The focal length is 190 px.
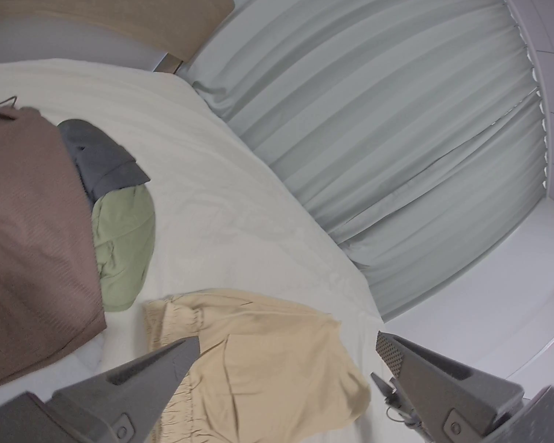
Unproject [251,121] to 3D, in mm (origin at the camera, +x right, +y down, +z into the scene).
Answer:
(-143, -557, 999)

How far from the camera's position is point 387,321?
1.751 metres

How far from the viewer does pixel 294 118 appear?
96.9 cm

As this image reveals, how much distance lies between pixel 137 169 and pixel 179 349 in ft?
0.817

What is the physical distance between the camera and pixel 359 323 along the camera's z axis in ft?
2.185

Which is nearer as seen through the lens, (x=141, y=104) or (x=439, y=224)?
(x=141, y=104)

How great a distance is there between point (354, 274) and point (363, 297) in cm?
20.7

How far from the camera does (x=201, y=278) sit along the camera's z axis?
257mm

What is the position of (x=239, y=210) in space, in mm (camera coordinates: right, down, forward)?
(-94, -28, 475)

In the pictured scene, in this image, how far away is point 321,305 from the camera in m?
0.503

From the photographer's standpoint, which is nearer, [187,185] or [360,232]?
[187,185]

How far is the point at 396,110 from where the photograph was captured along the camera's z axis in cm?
90.8

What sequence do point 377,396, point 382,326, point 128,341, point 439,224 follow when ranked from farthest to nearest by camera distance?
point 439,224 → point 382,326 → point 377,396 → point 128,341

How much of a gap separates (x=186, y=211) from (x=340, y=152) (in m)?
0.992

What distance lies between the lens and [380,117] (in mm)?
937

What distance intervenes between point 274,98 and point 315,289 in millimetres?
958

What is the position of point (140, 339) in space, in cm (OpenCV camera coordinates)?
(-13.9, 11.4, 14.3)

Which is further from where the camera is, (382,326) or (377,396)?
(382,326)

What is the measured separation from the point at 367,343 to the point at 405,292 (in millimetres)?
1385

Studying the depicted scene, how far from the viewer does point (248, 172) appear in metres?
0.726

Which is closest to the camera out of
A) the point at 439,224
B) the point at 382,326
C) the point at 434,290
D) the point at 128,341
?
the point at 128,341

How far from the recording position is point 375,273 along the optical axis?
149.6 cm

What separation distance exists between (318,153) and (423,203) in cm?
85.9
